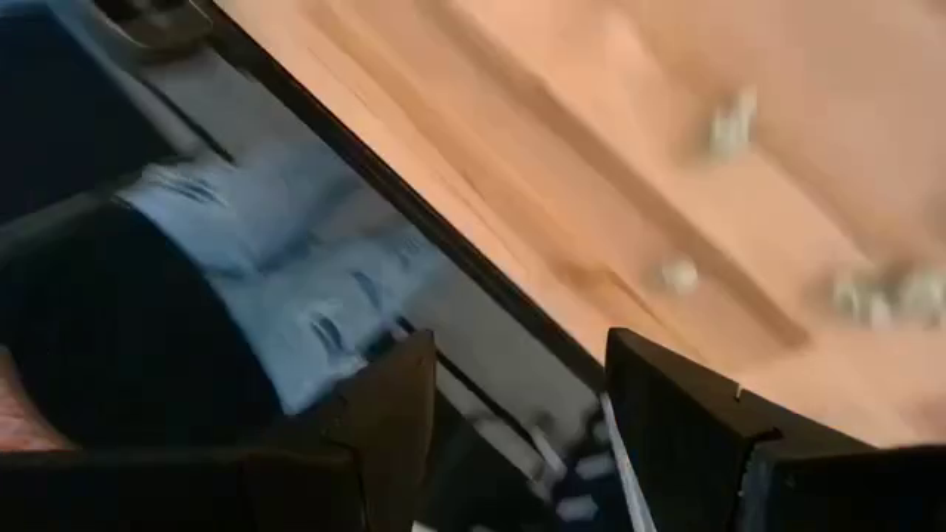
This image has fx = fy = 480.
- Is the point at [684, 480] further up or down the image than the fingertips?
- Down.
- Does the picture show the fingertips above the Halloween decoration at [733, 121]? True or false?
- False.
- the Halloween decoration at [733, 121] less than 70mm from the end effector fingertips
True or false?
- False.
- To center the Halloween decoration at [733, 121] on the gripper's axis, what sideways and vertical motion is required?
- 70mm right, 45mm up.
